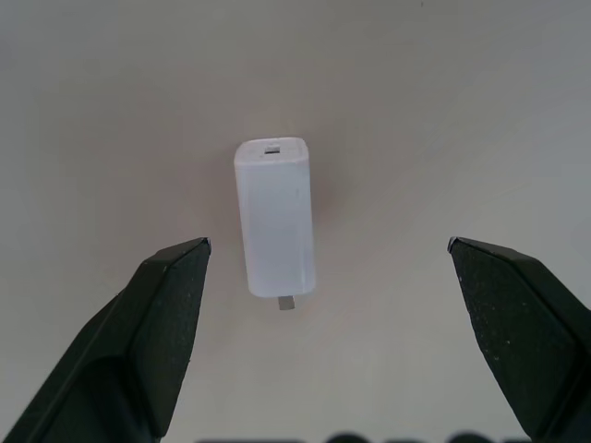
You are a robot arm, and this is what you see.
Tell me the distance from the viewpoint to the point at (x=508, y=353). About 7.6 centimetres
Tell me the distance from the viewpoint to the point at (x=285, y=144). About 11.9 centimetres
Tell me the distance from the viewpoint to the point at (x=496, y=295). About 8.0 centimetres
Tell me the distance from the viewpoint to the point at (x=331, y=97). About 12.1 centimetres
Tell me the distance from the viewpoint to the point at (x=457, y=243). About 10.1 centimetres
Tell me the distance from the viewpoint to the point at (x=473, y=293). About 9.1 centimetres
